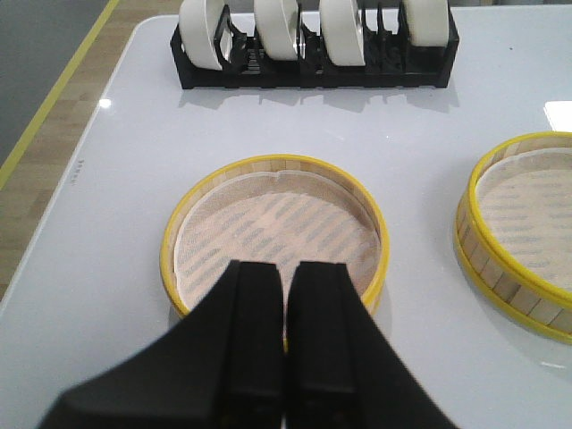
### Tell me if point (x=78, y=366) is nearer to the camera than 84 centimetres. Answer yes or no.
Yes

### When you look at this picture and think about how far things are from the camera, which would you say is nearer, point (x=222, y=260) or point (x=35, y=178)?
Point (x=222, y=260)

### Measured from the camera, is point (x=478, y=201) farther than point (x=507, y=58)? Answer yes or no.
No

### How far is point (x=208, y=223) from me, looking through this camera?
48.4 centimetres

